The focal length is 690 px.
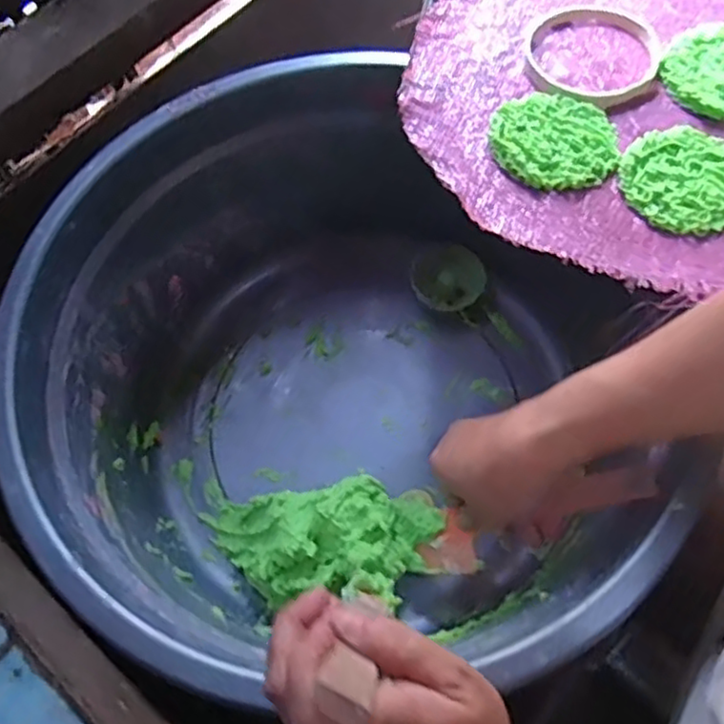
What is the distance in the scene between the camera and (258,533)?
498mm

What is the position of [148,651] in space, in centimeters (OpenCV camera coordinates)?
(-9.9, 13.5, 32.0)

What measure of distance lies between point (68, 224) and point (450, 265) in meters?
0.299

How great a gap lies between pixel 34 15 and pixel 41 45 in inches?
2.38

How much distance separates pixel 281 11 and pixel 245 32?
0.129 feet

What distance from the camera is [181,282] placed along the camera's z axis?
54.4 centimetres

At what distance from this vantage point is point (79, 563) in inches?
13.69

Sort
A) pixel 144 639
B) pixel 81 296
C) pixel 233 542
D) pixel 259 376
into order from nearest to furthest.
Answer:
pixel 144 639 < pixel 81 296 < pixel 233 542 < pixel 259 376

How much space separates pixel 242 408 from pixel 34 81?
296 mm

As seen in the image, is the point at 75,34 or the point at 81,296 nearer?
the point at 81,296

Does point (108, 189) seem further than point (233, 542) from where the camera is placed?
No

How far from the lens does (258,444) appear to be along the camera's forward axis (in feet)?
1.810

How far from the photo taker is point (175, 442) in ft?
1.805

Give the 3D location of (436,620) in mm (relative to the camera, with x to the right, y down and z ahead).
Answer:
(51, 178, 475)

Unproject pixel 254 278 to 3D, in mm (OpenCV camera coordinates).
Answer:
(-92, -72, 585)

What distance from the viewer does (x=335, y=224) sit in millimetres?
573

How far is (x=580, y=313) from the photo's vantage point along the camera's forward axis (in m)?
0.542

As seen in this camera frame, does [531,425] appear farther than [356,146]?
No

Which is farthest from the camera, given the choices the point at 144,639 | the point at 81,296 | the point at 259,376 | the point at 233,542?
the point at 259,376

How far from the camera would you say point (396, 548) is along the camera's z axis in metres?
0.484

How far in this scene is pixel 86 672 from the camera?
0.929 ft

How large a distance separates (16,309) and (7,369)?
4.1 cm

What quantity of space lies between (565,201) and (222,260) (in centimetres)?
27.9
